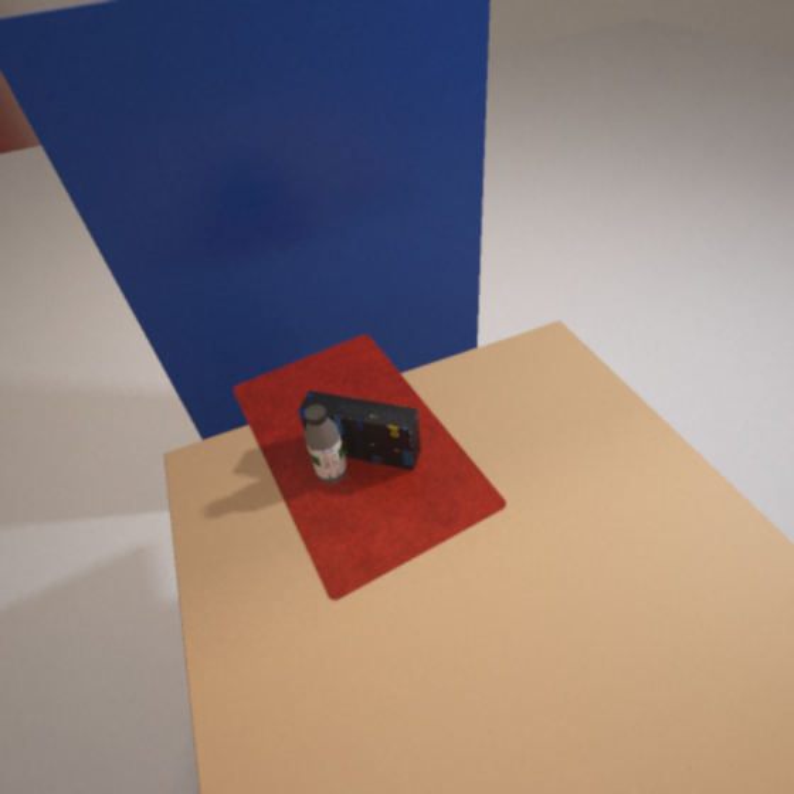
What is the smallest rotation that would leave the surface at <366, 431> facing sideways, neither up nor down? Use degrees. Around 0°
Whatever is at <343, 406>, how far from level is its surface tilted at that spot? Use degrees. Around 0°
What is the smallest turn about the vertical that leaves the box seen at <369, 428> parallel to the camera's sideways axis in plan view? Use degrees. Around 17°
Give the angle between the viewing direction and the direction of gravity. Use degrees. Around 44°
